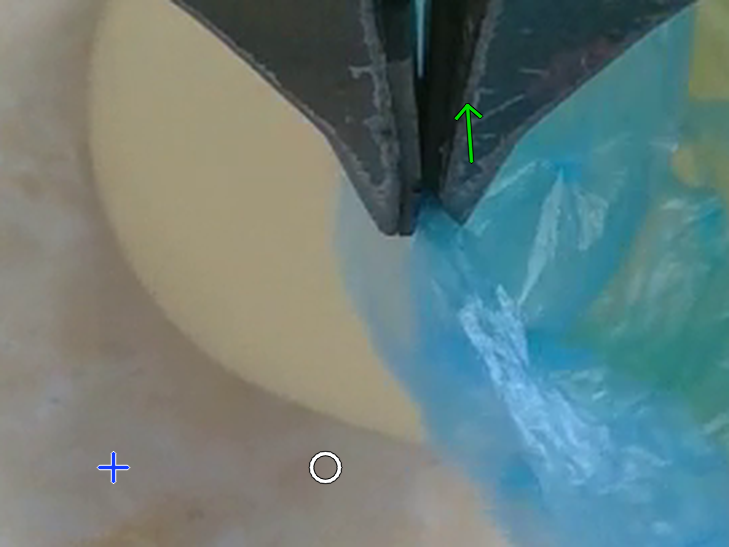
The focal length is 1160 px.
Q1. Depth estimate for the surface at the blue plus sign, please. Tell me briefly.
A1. About 409 mm from the camera.

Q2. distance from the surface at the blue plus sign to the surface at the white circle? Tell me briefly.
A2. ~82 mm

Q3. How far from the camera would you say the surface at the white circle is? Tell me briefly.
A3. 444 mm or so.

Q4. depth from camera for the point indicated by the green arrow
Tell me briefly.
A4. Around 102 mm.

